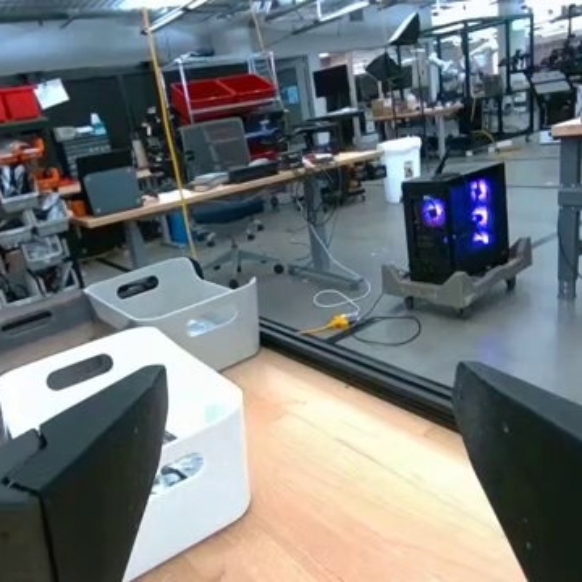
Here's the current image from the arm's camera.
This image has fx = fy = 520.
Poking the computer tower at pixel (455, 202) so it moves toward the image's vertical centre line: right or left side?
right

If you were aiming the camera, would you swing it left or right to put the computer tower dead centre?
right

